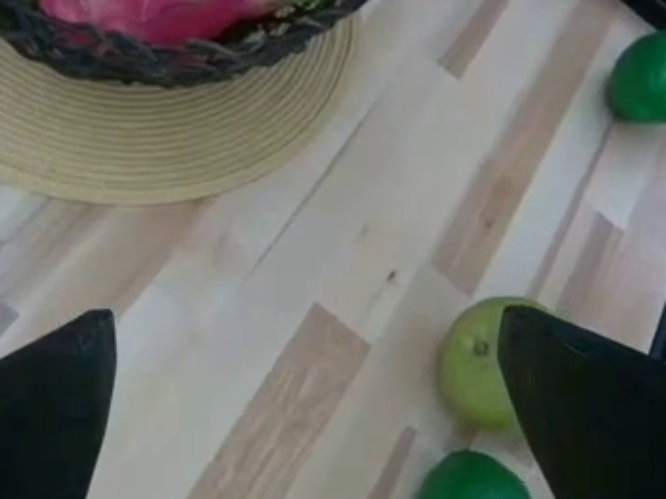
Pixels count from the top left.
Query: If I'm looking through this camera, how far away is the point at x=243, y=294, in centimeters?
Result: 38.0 cm.
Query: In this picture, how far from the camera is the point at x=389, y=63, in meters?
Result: 0.485 m.
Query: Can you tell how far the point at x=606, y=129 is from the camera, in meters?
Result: 0.560 m.
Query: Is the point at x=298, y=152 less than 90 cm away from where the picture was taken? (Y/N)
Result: Y.
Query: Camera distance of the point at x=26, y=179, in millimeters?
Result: 343 mm.
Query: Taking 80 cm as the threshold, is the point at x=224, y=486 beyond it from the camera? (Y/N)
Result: N.
